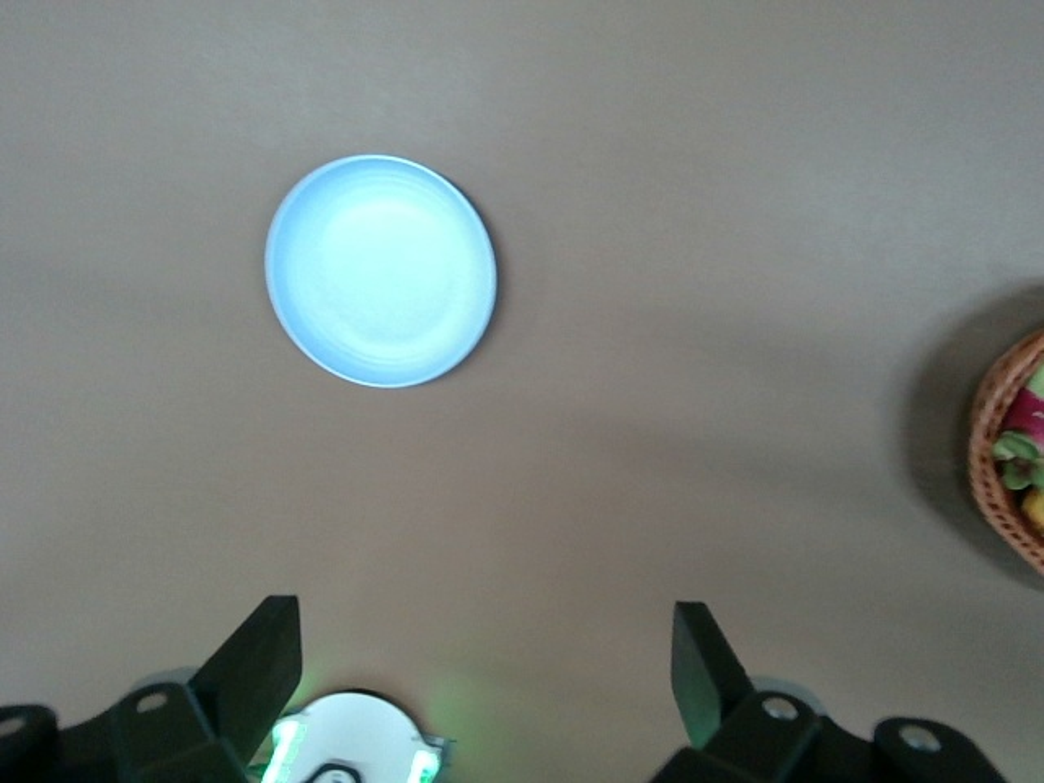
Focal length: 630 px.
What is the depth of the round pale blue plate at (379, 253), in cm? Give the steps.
Real size ≈ 19.8 cm
Edge pixels: (380, 155), (380, 385)
Size in the image = 385 − 155 = 230 px
Distance from the camera = focal length × real size ÷ size in the image = 630 × 19.8 ÷ 230 = 54.2 cm
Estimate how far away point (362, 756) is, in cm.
65.5
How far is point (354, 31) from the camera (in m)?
0.514
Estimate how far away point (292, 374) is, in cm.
60.2
